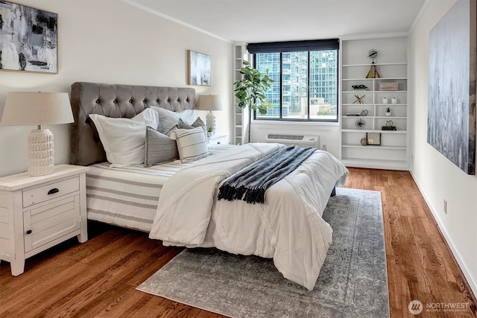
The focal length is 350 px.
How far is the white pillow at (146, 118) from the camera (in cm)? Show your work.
Edges: (131, 118), (157, 129)
Physical span ≈ 29.4 cm
Apparent span = √((157 − 131)² + (129 − 118)²) = 28 px
Depth = focal length × physical span / apparent span = 350 × 29.4 / 28 = 367.5 cm
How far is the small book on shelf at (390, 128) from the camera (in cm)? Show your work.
Edges: (381, 128), (396, 128)
Physical span ≈ 26.1 cm
Apparent span = 396 − 381 = 15 px
Depth = focal length × physical span / apparent span = 350 × 26.1 / 15 = 609.0 cm
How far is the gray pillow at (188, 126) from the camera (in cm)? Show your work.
Edges: (178, 123), (207, 132)
Physical span ≈ 37.0 cm
Apparent span = √((207 − 178)² + (132 − 123)²) = 30 px
Depth = focal length × physical span / apparent span = 350 × 37.0 / 30 = 431.7 cm
